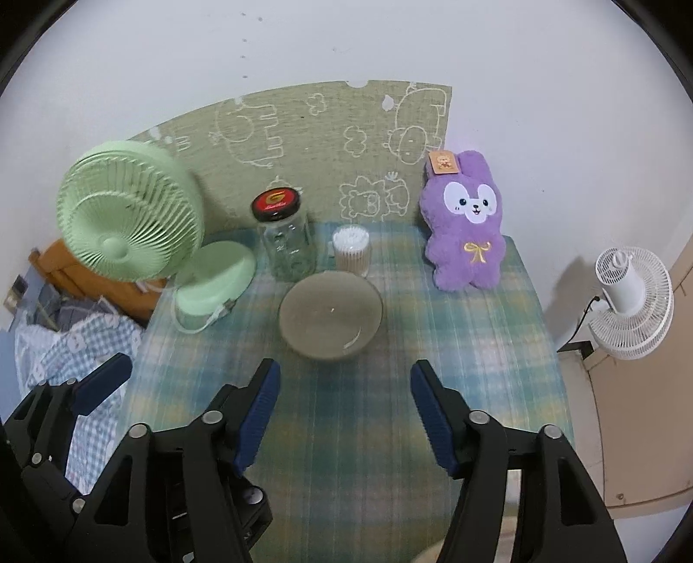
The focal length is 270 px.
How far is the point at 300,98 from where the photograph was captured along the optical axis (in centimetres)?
31.1

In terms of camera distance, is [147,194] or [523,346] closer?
[147,194]

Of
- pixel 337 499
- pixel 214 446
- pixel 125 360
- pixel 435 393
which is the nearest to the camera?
pixel 214 446

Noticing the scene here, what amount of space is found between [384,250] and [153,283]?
647 mm

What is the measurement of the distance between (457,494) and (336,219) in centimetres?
49.0

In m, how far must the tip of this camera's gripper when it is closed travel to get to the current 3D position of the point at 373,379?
0.216

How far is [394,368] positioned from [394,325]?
0.065m

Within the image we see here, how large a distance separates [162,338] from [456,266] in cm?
50.0

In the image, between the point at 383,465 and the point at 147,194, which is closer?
the point at 147,194

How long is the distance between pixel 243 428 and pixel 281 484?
0.259 m

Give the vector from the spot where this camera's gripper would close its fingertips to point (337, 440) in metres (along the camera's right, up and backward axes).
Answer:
(-0.009, -0.135, -0.157)

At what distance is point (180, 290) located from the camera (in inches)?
16.65

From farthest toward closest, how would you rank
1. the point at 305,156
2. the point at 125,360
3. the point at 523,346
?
the point at 305,156 > the point at 523,346 > the point at 125,360

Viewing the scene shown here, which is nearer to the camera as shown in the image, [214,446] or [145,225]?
[214,446]

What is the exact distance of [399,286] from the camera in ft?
1.370

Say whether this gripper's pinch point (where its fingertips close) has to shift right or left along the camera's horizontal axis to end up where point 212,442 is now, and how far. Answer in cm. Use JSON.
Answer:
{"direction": "left", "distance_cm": 4.2}

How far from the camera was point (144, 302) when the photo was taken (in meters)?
0.716

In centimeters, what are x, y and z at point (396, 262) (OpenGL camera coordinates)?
(8.9, 5.9, -44.8)

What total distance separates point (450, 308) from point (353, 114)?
13.00 inches

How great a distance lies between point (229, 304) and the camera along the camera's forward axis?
40.4cm

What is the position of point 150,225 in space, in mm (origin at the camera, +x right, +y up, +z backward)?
(-205, 75, -219)

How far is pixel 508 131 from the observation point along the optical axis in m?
0.314

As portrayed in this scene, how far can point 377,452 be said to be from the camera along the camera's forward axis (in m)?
0.274

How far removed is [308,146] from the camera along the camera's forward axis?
1.241ft

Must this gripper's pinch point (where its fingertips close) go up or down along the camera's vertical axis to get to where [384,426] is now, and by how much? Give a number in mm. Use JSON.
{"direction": "down", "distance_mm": 120}

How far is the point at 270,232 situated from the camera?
35.0 cm

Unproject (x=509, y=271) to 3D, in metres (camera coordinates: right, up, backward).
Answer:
(0.300, 0.046, -0.419)
